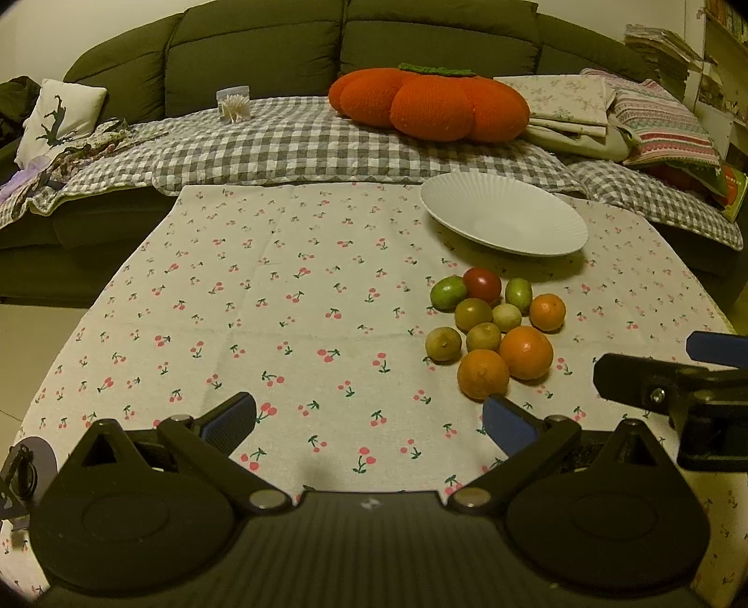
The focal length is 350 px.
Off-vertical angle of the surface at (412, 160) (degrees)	59 deg
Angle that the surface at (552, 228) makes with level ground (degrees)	28 deg
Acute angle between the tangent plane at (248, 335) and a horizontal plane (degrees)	0 deg
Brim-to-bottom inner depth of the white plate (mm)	36 millimetres
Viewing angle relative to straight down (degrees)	48 deg
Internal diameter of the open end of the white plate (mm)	195 millimetres
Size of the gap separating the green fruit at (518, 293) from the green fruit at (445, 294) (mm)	41 millimetres
